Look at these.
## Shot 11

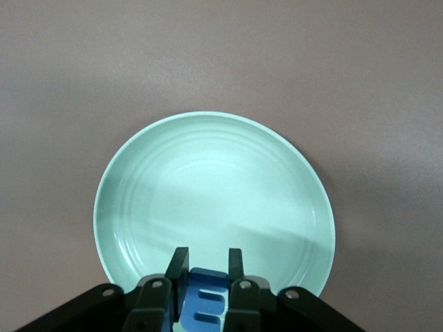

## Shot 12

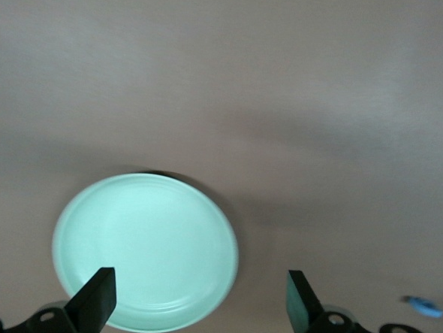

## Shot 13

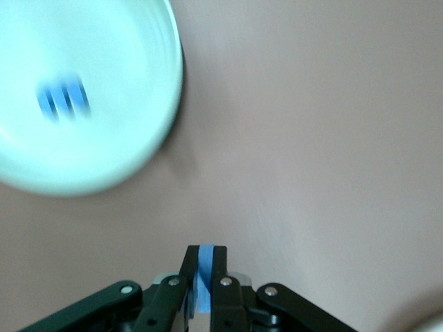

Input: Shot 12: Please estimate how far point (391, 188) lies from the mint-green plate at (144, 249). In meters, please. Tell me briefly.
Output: 0.301 meters or so.
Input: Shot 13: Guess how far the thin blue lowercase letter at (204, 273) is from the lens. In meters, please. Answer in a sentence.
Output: The depth is 0.136 meters.
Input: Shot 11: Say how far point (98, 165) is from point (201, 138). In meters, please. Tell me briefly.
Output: Somewhere around 0.105 meters.
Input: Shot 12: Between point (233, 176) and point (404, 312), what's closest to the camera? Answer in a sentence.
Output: That's point (233, 176).
